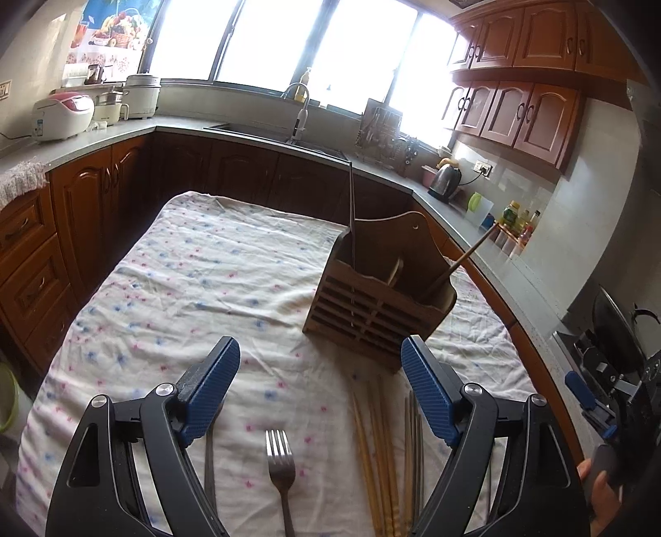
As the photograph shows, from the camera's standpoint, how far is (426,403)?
82 millimetres

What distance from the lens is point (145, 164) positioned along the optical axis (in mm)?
1035

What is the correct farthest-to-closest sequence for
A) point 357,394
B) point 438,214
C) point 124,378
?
point 438,214 > point 357,394 > point 124,378

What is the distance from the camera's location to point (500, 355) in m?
0.405

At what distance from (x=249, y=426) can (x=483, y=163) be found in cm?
192.2

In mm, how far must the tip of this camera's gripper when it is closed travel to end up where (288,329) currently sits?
201

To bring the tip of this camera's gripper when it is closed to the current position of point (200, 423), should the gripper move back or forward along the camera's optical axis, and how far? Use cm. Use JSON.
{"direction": "back", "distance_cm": 6.2}

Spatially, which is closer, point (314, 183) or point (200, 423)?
point (200, 423)

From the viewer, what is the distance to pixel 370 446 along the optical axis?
220mm

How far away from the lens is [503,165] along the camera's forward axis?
1.203m

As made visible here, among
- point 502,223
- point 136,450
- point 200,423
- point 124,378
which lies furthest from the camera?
point 502,223

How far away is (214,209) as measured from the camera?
1.668ft

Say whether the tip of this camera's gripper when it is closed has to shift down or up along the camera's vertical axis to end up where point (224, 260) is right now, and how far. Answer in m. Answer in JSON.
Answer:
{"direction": "up", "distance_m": 0.051}

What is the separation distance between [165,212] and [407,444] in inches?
22.14

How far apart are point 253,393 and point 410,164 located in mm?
1691

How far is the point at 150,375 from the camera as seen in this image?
205 millimetres

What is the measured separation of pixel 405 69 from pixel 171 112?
1813 mm

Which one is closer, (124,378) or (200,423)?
(200,423)

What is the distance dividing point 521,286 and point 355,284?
75.3cm

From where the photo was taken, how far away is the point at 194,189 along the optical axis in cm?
120.3

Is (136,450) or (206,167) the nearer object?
(136,450)

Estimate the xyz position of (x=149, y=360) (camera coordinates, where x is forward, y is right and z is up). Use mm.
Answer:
(216, -179, -96)

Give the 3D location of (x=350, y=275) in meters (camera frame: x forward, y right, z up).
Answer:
(0.270, 0.034, -0.005)

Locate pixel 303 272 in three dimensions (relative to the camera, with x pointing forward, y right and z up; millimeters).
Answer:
(431, -24, -2)

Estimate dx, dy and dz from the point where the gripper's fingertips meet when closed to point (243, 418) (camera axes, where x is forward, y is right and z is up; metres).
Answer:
(0.079, -0.071, -0.107)

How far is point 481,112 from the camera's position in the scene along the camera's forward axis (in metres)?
1.061

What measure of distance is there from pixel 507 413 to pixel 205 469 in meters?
0.225
